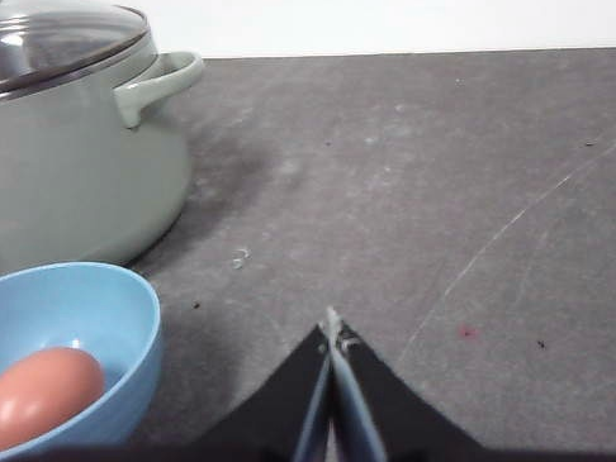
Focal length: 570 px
how far away is the surface at [140, 339] from the camera in this shot 282 millimeters
From the viewpoint of this shot, is the surface at [69, 233] under 560 millimeters away? (Y/N) Y
what depth is the surface at [230, 147] at 546 millimeters
how far away is the surface at [69, 329] from the camera in this shot 301 millimeters
How far is the surface at [0, 299] from where the picture was taken? 291 millimeters
How far does the camera sit from the surface at [344, 132]? 547 millimeters
